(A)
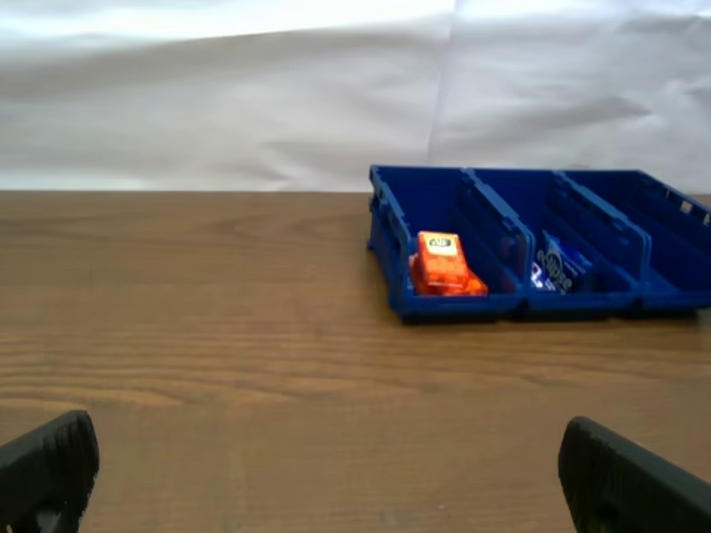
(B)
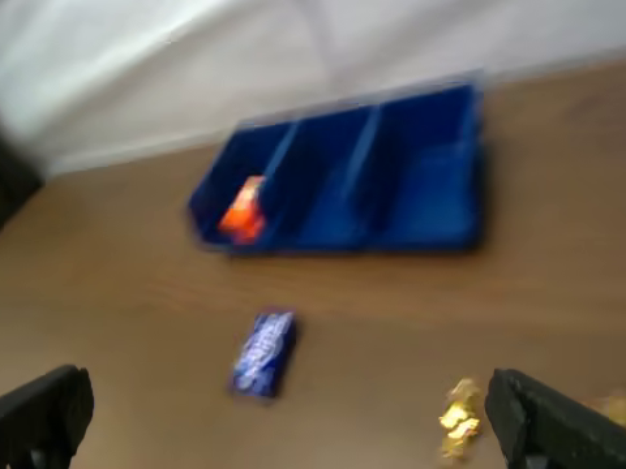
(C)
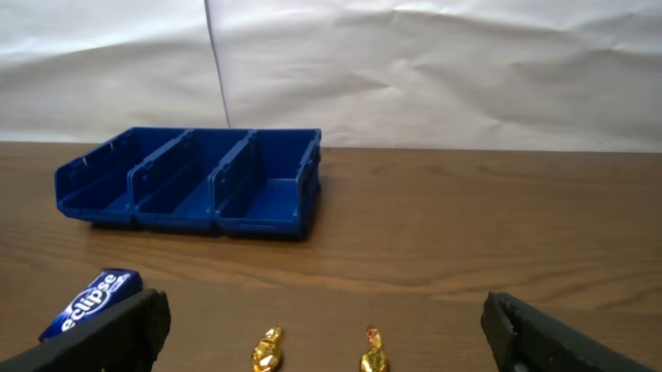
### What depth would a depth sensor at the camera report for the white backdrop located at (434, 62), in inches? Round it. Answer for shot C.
20 inches

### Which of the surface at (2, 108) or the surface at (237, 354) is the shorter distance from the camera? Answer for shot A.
the surface at (237, 354)

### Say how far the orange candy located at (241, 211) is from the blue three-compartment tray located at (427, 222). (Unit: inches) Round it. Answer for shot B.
8 inches

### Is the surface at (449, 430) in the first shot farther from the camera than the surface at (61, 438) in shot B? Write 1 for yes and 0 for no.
1

